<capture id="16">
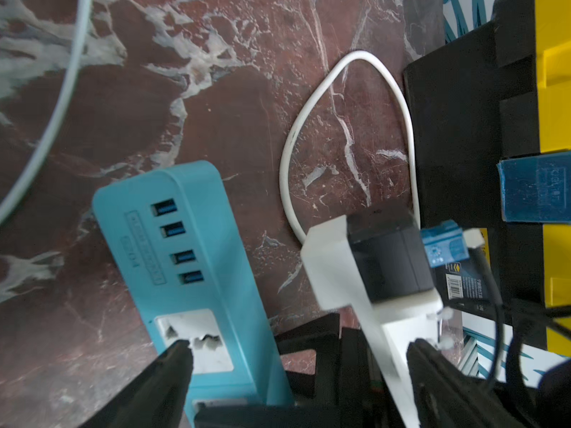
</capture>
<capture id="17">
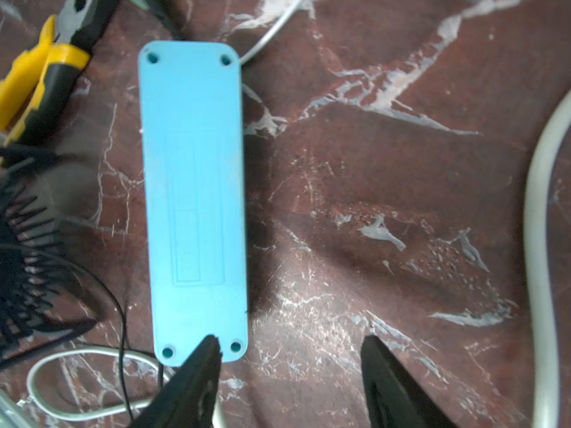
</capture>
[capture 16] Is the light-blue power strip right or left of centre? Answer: Left
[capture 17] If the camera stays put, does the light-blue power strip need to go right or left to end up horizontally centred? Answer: Right
